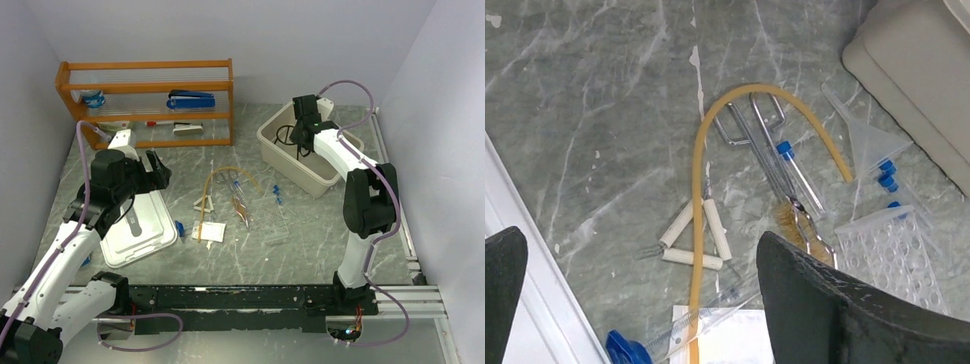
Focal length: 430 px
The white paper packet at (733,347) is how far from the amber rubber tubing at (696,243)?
94 mm.
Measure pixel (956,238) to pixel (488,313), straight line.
538 mm.
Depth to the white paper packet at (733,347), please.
364 mm.
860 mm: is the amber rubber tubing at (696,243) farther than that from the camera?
No.
